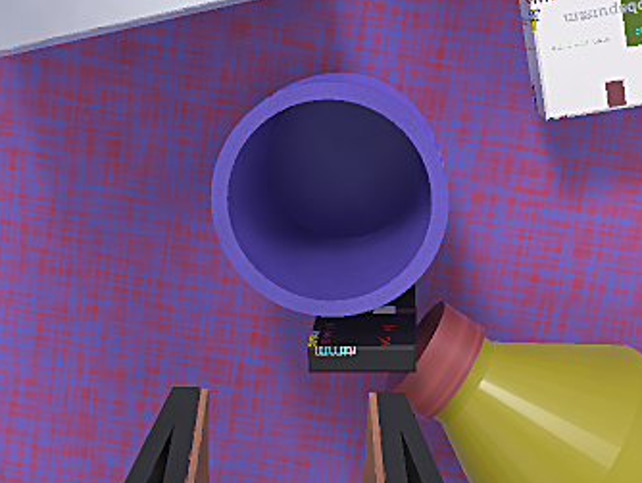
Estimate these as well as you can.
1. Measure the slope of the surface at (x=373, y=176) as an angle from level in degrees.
0
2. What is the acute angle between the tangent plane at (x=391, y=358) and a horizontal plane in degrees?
2
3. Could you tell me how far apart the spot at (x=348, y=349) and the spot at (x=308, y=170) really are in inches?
3
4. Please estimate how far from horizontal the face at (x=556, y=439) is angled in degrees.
35
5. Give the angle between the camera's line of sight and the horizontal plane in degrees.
75
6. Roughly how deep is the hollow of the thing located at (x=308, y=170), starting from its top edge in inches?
2
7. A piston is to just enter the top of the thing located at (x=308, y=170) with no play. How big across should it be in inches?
2
